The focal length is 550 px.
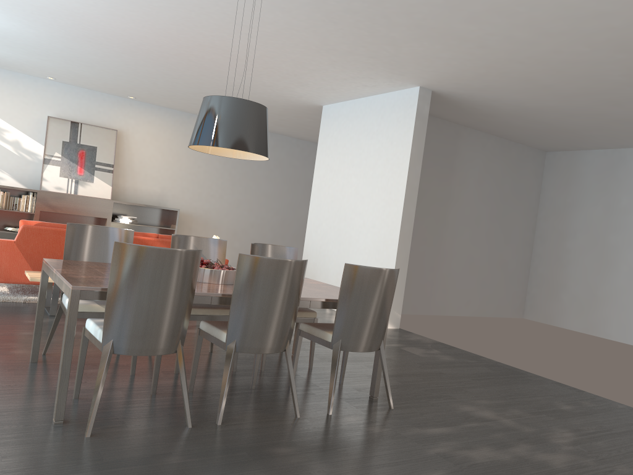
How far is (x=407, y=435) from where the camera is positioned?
3319 millimetres

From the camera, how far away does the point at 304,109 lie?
9428mm

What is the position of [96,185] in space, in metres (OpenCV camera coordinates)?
(-4.05, -0.86, 10.11)

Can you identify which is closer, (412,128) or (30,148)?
(412,128)

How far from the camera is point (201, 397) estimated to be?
3.49m

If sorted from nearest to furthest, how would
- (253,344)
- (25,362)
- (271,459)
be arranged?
(271,459) < (253,344) < (25,362)

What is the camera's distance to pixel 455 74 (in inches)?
251

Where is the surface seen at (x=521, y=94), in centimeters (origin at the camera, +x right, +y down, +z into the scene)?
(255, -171, 682)

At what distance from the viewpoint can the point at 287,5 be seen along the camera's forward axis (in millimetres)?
5010

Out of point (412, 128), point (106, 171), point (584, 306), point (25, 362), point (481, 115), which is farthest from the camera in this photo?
point (106, 171)

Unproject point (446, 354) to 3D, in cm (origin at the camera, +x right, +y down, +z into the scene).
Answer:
(140, 131, 594)

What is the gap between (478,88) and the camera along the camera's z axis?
6.78 metres

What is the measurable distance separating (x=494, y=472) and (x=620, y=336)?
23.1ft

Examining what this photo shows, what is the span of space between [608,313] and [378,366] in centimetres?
666

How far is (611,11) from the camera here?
14.0 ft

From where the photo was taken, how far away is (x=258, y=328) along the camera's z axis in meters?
3.21

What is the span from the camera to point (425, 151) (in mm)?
8606

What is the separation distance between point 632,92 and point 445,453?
16.5 feet

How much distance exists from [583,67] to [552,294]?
5318 millimetres

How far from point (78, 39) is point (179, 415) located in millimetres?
5694

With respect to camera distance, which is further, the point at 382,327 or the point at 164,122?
the point at 164,122

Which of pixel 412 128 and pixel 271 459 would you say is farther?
pixel 412 128

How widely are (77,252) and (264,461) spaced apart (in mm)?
2207
